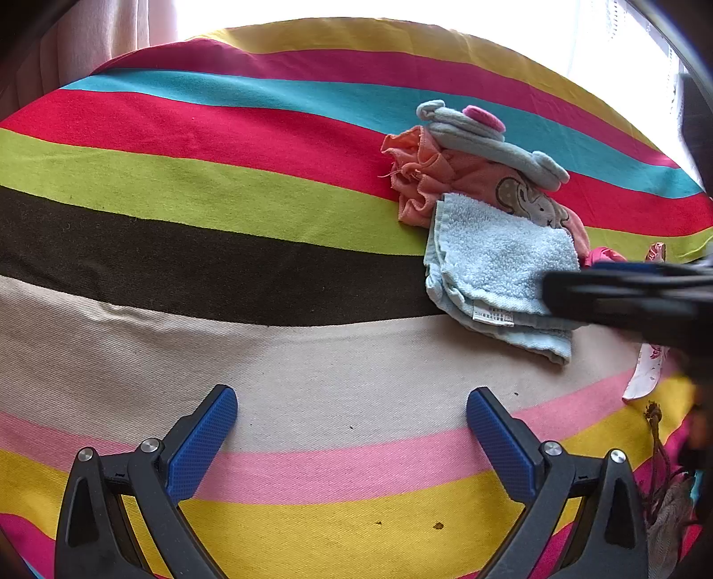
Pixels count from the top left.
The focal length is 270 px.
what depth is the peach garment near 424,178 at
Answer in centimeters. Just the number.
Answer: 14.4
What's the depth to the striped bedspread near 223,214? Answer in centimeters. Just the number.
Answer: 13.1
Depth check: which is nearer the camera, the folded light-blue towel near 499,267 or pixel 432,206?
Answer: folded light-blue towel near 499,267
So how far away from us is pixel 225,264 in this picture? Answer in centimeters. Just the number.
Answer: 12.2
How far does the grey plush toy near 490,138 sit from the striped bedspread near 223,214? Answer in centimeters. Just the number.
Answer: 15.9
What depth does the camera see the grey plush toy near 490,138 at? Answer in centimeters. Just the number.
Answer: 12.9
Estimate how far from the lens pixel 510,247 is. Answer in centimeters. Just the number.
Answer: 12.5
